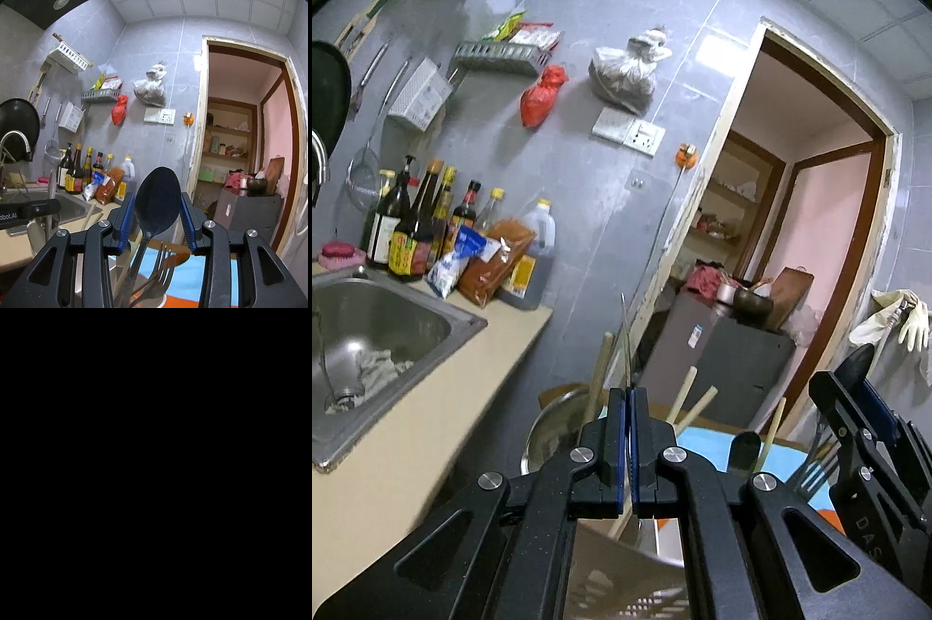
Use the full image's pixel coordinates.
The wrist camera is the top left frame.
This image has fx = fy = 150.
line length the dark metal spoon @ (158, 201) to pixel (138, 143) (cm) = 71.3
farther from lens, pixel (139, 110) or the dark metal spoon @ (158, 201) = pixel (139, 110)
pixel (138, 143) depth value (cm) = 80.9
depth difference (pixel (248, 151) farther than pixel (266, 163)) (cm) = 39.3
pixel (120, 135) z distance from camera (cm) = 85.0
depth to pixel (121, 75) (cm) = 92.3
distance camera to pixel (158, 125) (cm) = 79.1
